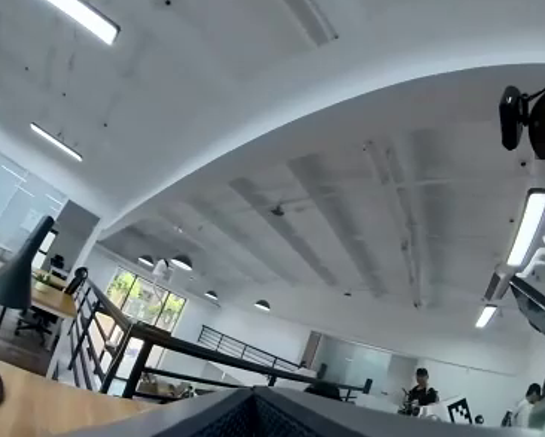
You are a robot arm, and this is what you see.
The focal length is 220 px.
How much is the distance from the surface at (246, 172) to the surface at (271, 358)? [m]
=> 6.70 meters
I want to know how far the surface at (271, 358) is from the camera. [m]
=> 6.23 meters
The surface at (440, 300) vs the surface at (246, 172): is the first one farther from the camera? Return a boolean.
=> true
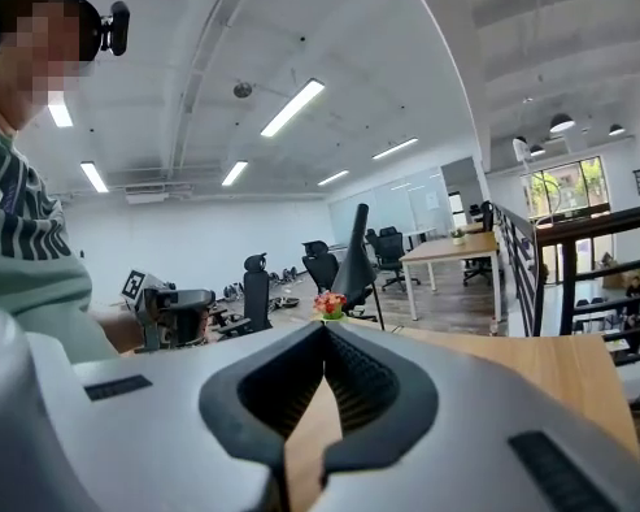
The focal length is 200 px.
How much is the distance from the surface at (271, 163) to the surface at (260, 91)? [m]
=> 3.02 meters
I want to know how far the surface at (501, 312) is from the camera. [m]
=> 1.55 meters
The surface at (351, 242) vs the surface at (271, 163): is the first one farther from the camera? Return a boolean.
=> false
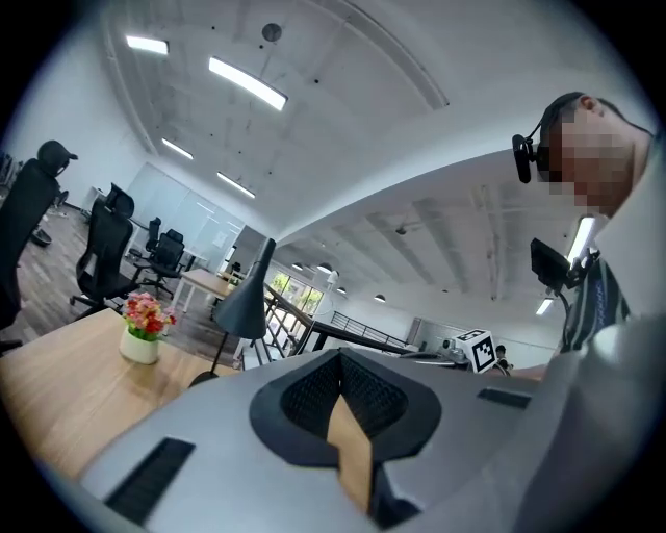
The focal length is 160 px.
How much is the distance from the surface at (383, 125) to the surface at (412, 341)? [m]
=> 7.33 meters
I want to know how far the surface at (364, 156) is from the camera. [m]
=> 2.44 meters
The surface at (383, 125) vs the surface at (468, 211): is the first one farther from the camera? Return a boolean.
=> false
